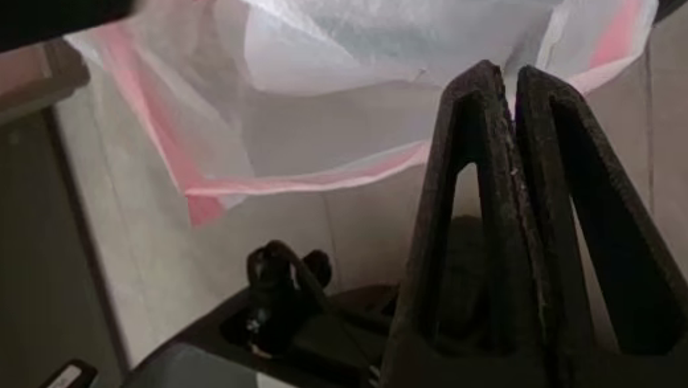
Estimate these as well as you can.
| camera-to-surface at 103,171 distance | 95.9cm |
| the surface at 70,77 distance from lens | 90.0cm |
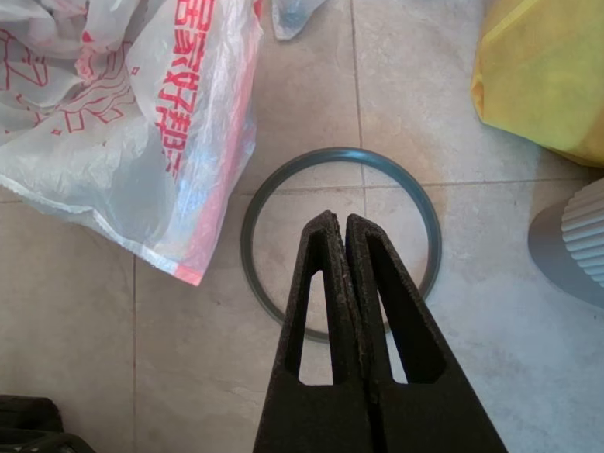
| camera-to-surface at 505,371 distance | 61.4cm |
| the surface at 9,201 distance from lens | 65.7cm |
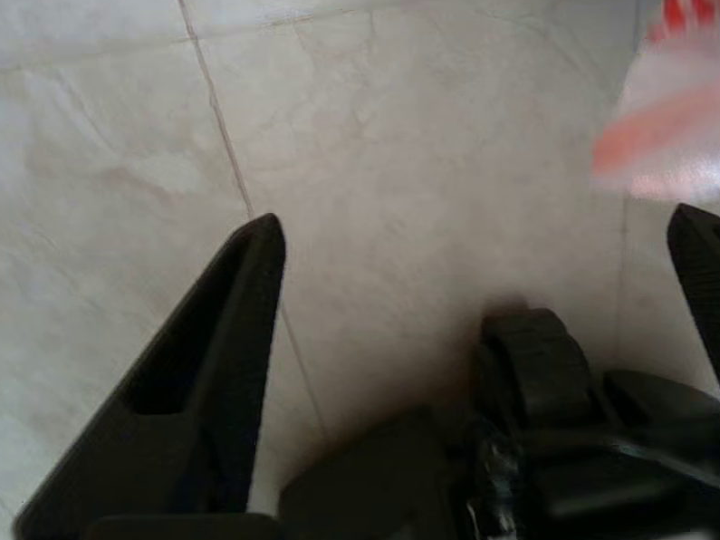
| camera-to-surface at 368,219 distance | 46.8cm |
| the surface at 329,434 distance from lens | 58.5cm |
